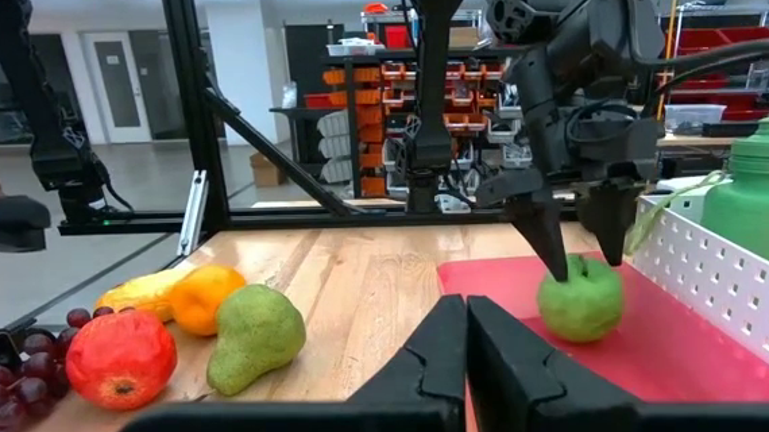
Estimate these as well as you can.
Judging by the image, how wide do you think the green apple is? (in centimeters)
About 7 cm.
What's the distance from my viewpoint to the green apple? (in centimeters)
About 38 cm.
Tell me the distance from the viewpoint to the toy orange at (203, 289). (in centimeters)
About 43 cm.
